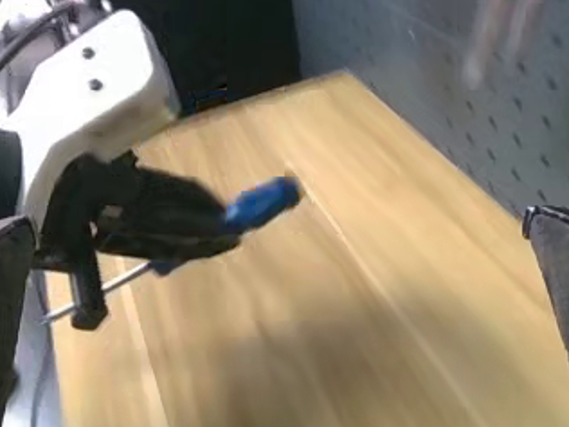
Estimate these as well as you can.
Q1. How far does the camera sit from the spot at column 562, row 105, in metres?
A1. approximately 0.386 metres

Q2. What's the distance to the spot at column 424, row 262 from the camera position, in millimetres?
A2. approximately 421 millimetres

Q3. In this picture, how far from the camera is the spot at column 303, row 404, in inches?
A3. approximately 14.1 inches

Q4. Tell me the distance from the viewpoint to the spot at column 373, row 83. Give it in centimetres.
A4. approximately 64.4 centimetres

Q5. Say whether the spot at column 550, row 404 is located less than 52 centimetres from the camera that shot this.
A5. yes

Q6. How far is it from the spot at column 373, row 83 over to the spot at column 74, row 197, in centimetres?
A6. approximately 41.5 centimetres

